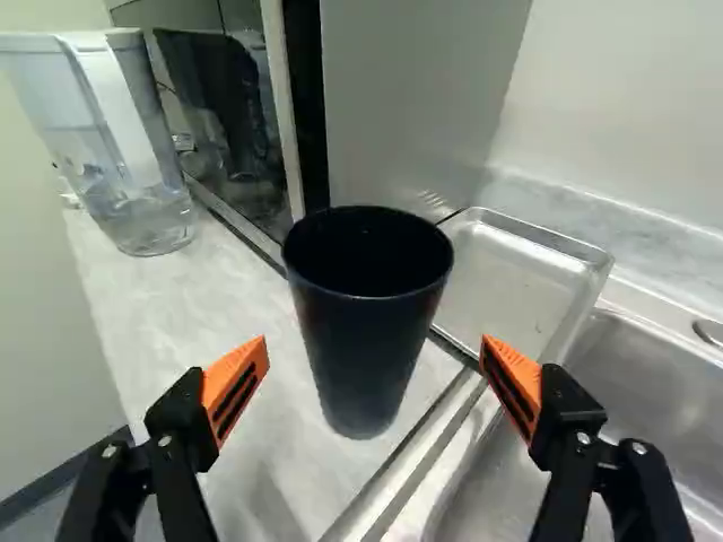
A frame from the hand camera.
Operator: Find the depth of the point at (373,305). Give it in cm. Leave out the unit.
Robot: 10.6
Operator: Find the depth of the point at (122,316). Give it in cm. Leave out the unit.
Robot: 30.1
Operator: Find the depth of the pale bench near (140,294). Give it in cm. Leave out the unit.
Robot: 33.4
